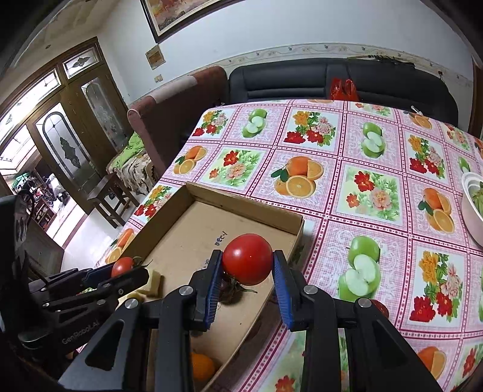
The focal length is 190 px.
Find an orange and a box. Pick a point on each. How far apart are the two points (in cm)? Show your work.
Orange: at (299, 187), depth ≈ 27.1 cm
Box: at (200, 219), depth ≈ 28.1 cm
Difference in the image plane ≈ 15.9 cm
Depth difference = 28.1 - 27.1 = 1.0 cm
Total distance = √(difference in the image plane² + depth difference²) = √(15.9² + 1.0²) = 15.9 cm
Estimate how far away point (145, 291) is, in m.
0.191
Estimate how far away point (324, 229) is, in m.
0.218
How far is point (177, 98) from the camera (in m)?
1.125
